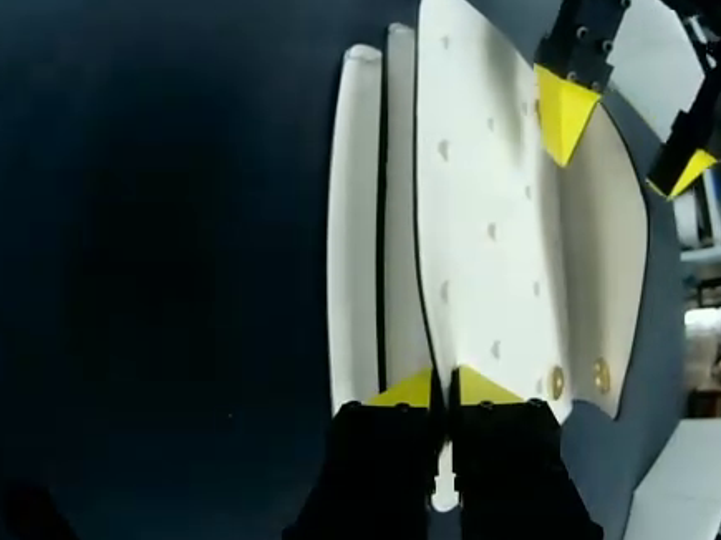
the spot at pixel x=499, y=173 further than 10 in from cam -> no
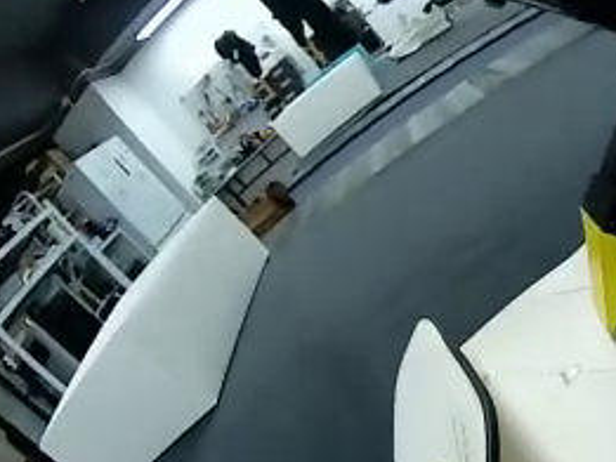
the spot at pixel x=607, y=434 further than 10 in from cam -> no
